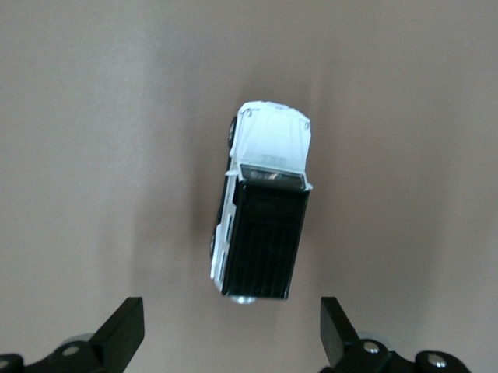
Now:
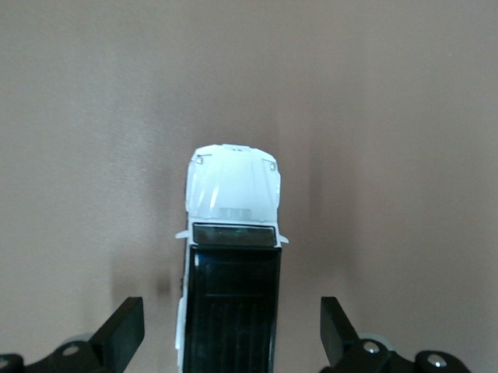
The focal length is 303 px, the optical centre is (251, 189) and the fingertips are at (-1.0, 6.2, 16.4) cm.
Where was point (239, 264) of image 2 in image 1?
[276, 200]
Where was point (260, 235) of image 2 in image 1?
[291, 180]
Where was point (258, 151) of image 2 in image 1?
[295, 111]
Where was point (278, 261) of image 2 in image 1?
[306, 201]
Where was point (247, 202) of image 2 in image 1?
[283, 152]
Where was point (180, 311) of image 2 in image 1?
[218, 235]
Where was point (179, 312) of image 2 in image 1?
[217, 235]
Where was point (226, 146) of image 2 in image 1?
[270, 103]
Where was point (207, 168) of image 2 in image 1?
[254, 120]
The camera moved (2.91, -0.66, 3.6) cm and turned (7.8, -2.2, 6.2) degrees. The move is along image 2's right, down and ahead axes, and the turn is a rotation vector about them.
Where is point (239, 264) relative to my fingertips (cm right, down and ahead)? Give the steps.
In image 1: (276, 200)
Lens distortion: small
Without the rotation = (276, 200) rotated by (-7.8, 2.2, -6.2) degrees = (291, 238)
Shift in x = 291 - 239 = 52 px
Pixels from centre = 291 - 251 = 40 px
Depth = (focal length * move right - pixels from centre * move ahead) / shift = (303 * 2.91 - 40 * 3.6) / 52 = (881.73 - 144) / 52 = 737.73 / 52 = 14.2 cm
Right of the camera = (x - centre x) * depth / focal length = (239 - 251) * 14.2 / 303 = -0.6 cm
Down from the camera = (y - centre y) * depth / focal length = (264 - 189) * 14.2 / 303 = 3.5 cm
Offset = (right, down, depth) - fingertips = (-0.6, 3.5, 14.2) - (-1.0, 6.2, 16.4) = (0.4, -2.7, -2.2) cm
Between the fingers? no
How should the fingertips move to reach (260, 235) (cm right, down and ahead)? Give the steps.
In image 1: (291, 180)
Lens distortion: small
Without the rotation = (291, 180) rotated by (-7.8, 2.2, -6.2) degrees = (304, 216)
Shift in x = 304 - 260 = 44 px
Pixels from centre = 304 - 251 = 53 px
Depth = (focal length * move right - pixels from centre * move ahead) / shift = (303 * 2.91 - 53 * 3.6) / 44 = (881.73 - 190.8) / 44 = 690.93 / 44 = 15.7 cm
Right of the camera = (x - centre x) * depth / focal length = (260 - 251) * 15.7 / 303 = 0.5 cm
Down from the camera = (y - centre y) * depth / focal length = (235 - 189) * 15.7 / 303 = 2.4 cm
Offset = (right, down, depth) - fingertips = (0.5, 2.4, 15.7) - (-1.0, 6.2, 16.4) = (1.5, -3.8, -0.7) cm
Between the fingers? no
